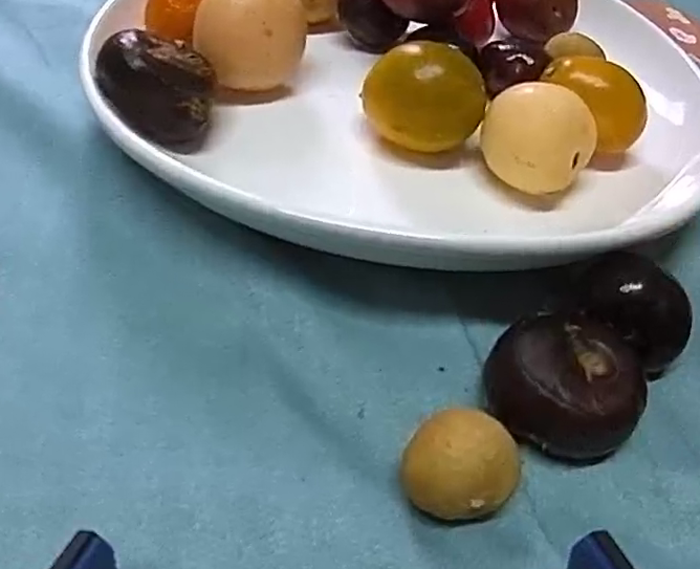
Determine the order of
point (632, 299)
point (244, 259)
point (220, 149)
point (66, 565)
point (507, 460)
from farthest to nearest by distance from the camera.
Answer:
point (220, 149) > point (244, 259) > point (632, 299) > point (507, 460) > point (66, 565)

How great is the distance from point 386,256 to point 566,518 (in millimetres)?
80

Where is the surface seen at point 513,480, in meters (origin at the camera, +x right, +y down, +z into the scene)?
(0.037, 0.043, 0.137)

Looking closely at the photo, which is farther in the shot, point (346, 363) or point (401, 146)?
point (401, 146)

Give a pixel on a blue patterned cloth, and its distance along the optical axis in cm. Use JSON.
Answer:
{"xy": [131, 431], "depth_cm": 15.0}

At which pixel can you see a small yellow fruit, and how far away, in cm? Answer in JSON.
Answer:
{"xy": [460, 464], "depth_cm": 13.2}

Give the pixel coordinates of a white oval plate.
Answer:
(298, 188)

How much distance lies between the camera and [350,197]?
0.21 metres

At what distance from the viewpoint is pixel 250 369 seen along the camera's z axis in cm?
16.5

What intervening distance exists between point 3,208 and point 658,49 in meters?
0.29

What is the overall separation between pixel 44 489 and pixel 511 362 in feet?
0.38

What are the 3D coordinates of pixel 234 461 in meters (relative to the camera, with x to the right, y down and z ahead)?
(-0.027, 0.041, 0.146)

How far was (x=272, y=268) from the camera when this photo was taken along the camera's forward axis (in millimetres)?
189

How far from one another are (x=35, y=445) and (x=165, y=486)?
37 millimetres

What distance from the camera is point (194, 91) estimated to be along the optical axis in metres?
0.20

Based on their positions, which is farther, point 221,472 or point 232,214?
point 232,214

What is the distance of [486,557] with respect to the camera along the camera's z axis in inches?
5.27

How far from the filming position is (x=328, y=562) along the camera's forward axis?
13.1 cm

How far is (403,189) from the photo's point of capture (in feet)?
0.69

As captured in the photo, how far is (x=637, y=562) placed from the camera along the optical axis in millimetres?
134
